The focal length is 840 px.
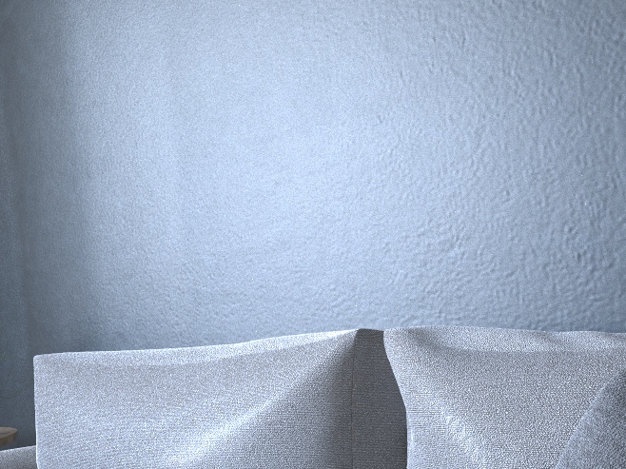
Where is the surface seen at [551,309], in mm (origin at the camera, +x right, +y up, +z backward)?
(359, -114, -1276)

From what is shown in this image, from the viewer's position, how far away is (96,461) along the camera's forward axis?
4.52ft

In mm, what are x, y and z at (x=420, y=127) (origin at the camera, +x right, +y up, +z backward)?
(181, 178, -1434)

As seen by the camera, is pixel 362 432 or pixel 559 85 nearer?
pixel 362 432

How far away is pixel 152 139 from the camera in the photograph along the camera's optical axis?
1912 millimetres

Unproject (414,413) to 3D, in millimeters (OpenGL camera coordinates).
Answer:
(122, -215, -1006)

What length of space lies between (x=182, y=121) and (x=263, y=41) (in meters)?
0.28

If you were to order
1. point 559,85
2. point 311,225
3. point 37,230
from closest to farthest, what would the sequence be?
point 559,85 → point 311,225 → point 37,230

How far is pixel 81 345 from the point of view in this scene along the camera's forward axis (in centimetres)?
211

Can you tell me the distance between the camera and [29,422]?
2.28 metres

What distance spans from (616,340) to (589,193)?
35cm

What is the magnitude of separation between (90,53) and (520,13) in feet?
3.76

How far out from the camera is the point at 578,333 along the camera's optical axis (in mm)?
1014

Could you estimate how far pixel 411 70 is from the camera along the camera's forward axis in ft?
4.75

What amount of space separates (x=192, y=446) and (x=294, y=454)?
0.18 metres

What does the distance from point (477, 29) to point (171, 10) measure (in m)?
0.77

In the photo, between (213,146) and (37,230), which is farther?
(37,230)

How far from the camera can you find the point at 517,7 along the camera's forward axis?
1319mm

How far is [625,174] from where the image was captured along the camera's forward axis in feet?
3.96

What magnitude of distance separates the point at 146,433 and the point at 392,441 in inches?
16.2

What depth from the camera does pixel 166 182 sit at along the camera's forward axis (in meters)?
1.88

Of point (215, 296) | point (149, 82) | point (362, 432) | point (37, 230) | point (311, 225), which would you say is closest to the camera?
point (362, 432)

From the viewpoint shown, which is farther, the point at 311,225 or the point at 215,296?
the point at 215,296
